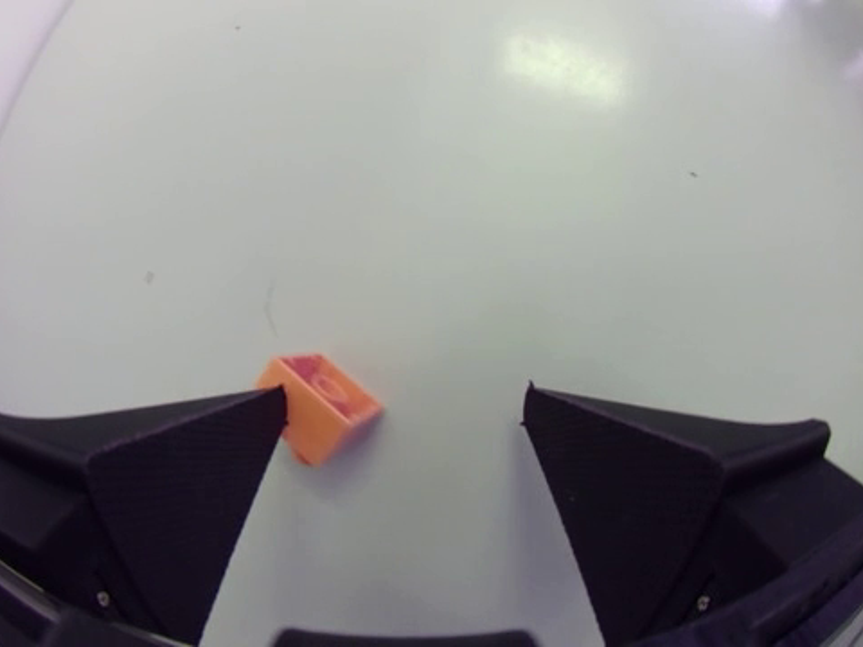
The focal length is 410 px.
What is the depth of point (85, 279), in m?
0.194
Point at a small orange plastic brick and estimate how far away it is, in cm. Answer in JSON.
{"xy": [335, 405], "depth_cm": 11.4}
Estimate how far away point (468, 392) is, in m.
0.133
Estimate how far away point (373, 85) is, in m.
0.154
